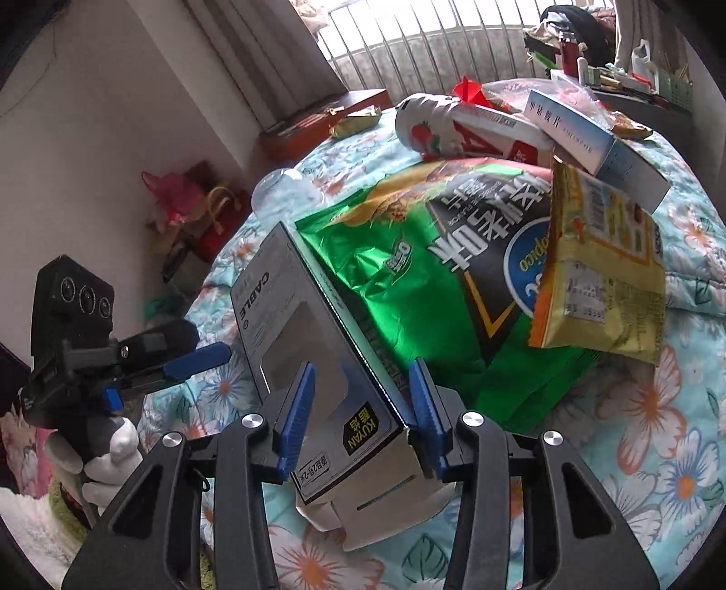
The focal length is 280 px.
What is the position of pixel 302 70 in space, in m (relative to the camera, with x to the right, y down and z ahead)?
(-0.282, -1.125, 1.004)

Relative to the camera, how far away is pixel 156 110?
0.77 m

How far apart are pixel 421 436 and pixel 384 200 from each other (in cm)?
14.2

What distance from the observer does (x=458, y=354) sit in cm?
11.6

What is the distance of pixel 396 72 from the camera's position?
1656 mm

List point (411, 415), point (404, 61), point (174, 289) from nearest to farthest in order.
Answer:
point (411, 415) → point (174, 289) → point (404, 61)

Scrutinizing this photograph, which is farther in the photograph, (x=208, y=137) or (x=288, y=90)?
(x=288, y=90)

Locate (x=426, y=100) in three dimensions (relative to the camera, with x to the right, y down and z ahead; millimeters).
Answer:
(63, -189, 211)

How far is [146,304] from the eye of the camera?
1.19m

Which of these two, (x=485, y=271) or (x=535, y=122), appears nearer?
(x=485, y=271)

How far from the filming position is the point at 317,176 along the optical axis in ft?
1.12

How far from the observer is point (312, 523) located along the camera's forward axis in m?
0.11

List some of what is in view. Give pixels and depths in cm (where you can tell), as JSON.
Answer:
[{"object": "blue-and-white medicine box", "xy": [589, 136]}, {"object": "floral quilt", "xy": [657, 453]}, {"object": "grey box marked CABLE", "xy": [290, 327]}, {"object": "strawberry carton", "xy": [431, 128], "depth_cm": 21.1}, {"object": "yellow snack packet", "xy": [599, 271], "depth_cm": 9.1}, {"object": "green chip bag", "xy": [407, 295], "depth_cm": 13.6}]

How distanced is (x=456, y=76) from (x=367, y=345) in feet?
7.65

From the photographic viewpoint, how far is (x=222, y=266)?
0.31m

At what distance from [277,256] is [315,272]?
0.04 m

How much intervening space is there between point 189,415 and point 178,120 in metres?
1.29

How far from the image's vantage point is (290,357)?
15.1 cm
